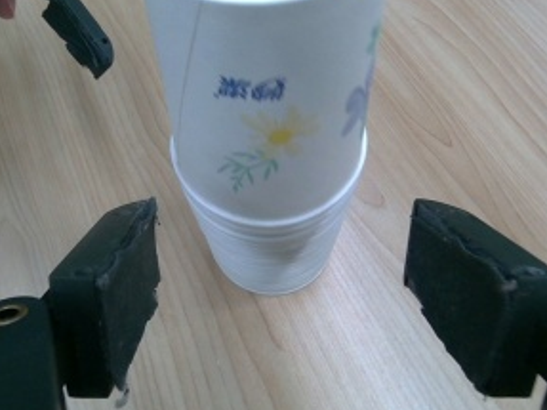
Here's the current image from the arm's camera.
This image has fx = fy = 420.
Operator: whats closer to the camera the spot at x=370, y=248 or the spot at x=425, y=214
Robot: spot at x=425, y=214
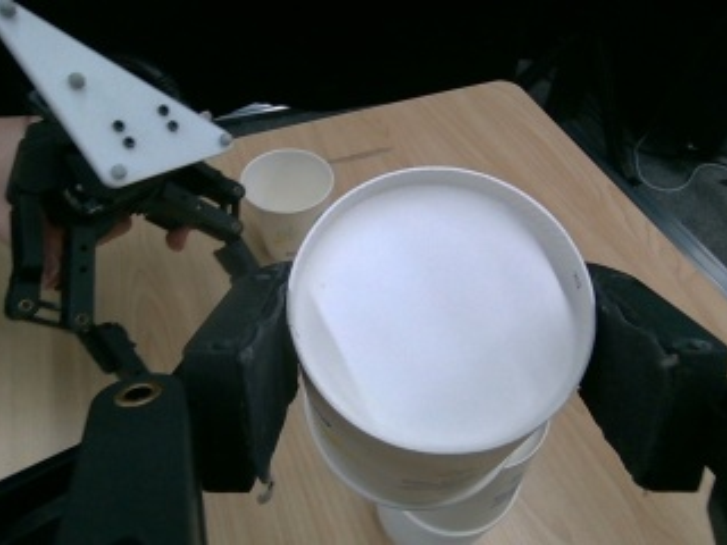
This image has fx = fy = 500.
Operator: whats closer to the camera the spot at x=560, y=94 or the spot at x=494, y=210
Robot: spot at x=494, y=210
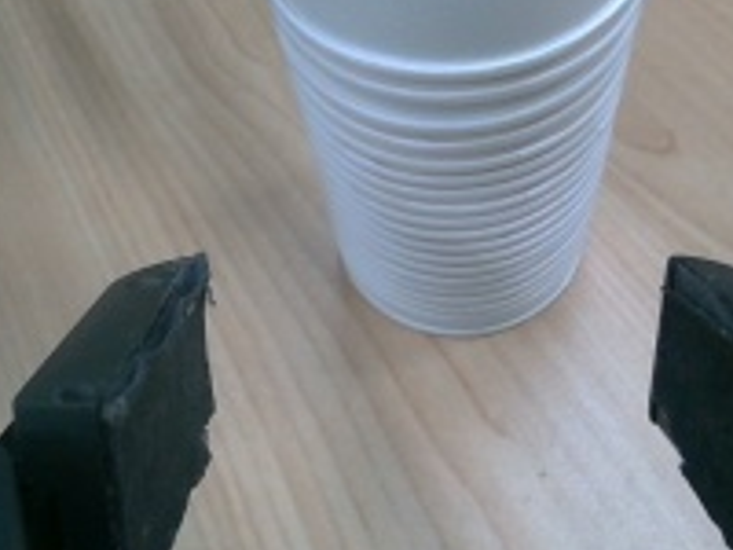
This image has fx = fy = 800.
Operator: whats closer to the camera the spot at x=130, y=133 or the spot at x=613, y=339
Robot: spot at x=613, y=339
